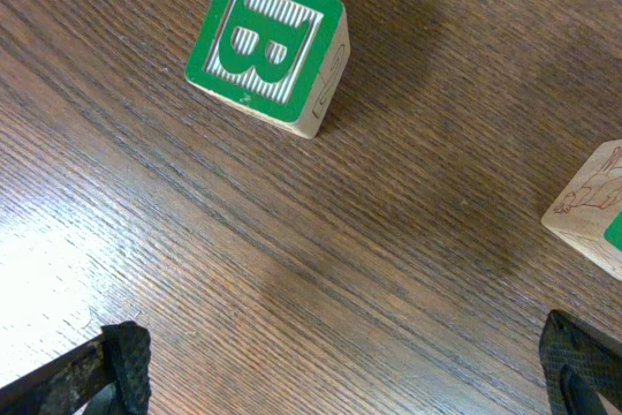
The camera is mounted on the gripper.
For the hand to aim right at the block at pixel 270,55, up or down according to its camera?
up
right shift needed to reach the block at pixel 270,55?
no
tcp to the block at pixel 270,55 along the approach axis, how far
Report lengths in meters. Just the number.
0.028
